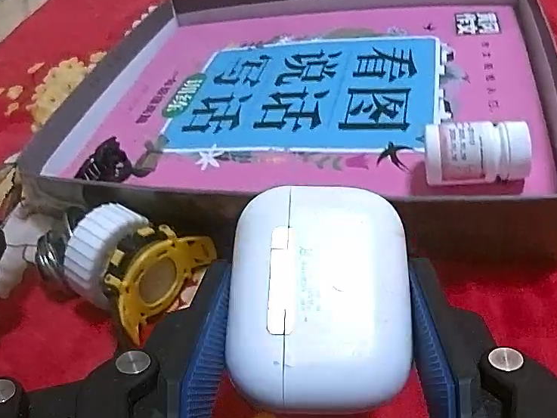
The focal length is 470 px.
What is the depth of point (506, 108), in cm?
23.7
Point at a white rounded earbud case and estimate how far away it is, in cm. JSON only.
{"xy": [325, 298], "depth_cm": 9.6}
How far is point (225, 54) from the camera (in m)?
0.344
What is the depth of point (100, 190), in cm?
21.2
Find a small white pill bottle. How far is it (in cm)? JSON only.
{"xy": [476, 151], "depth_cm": 18.7}
